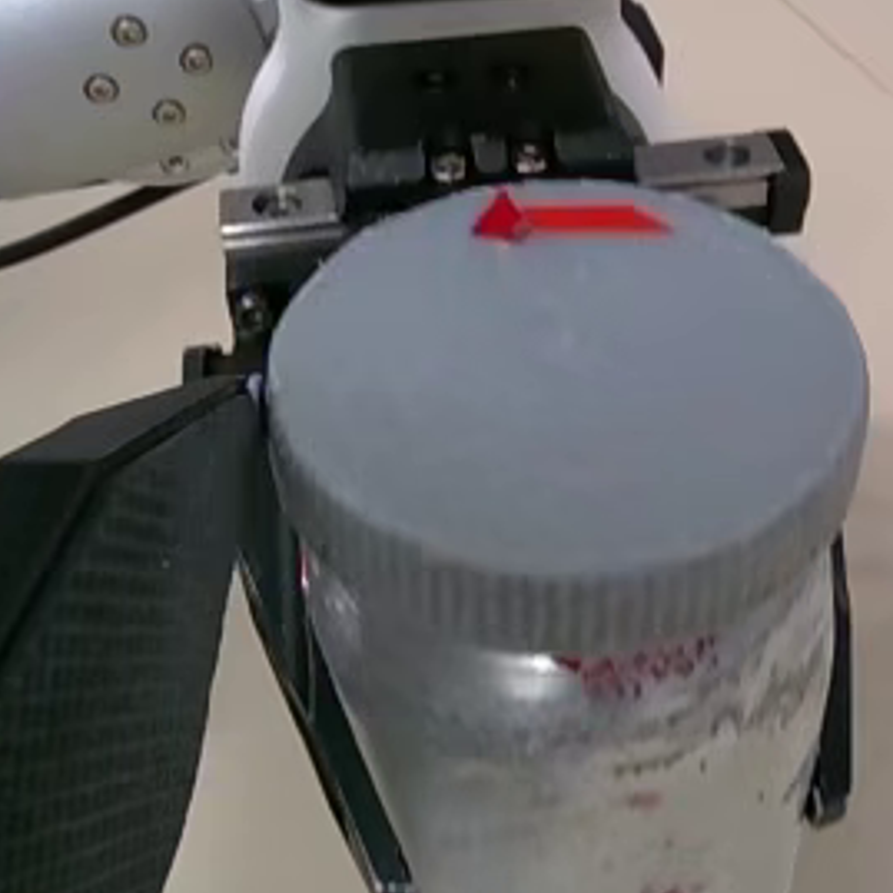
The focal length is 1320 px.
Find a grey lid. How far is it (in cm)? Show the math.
Location: (556, 439)
Opposite edges: (270, 418), (864, 418)
Apparent span = 864 - 270 = 594 px
Actual span: about 4.3 cm
Depth = focal length * actual span / apparent span = 1320 * 4.3 / 594 = 9.6 cm
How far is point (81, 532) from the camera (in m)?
0.072
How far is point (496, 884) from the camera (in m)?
0.107
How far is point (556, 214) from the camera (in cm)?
11.4
